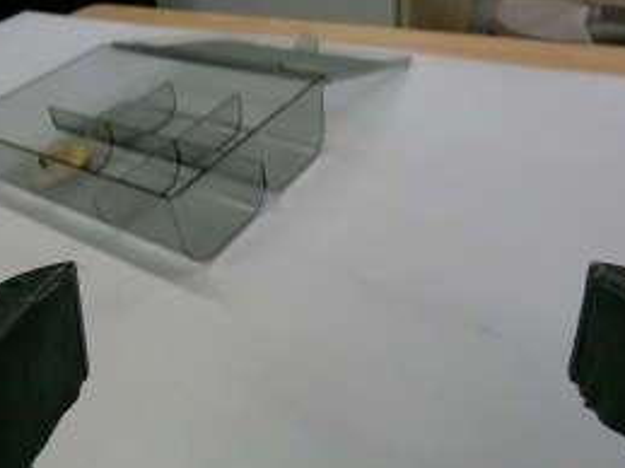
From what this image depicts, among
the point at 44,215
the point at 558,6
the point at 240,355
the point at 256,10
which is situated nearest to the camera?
the point at 240,355

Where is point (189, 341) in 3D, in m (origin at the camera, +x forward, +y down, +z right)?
(0.212, 0.044, -0.051)

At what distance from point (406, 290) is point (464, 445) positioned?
0.230ft

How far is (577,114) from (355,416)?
0.785 ft

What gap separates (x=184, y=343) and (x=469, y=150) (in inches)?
7.48

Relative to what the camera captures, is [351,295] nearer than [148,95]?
Yes

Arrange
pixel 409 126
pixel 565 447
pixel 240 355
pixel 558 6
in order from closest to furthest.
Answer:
pixel 565 447 < pixel 240 355 < pixel 409 126 < pixel 558 6

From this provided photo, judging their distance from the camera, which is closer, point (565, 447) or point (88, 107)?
point (565, 447)

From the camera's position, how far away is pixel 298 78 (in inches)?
11.84

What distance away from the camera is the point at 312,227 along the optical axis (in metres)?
0.26

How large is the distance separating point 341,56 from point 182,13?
29.5 cm

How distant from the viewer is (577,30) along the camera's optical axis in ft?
5.53

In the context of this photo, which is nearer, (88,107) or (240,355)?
(240,355)

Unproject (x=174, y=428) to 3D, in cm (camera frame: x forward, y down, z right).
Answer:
(18.2, 6.9, -4.9)

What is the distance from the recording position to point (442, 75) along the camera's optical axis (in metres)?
0.38

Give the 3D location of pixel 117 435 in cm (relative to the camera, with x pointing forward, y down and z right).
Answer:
(18.2, 7.2, -7.0)

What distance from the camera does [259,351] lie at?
0.674ft

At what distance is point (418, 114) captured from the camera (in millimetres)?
339

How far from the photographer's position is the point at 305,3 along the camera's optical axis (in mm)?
1546

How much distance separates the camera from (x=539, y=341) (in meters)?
0.20

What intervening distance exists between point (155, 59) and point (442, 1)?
5.138ft

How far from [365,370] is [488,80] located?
0.25 meters

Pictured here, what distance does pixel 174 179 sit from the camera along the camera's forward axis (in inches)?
11.54
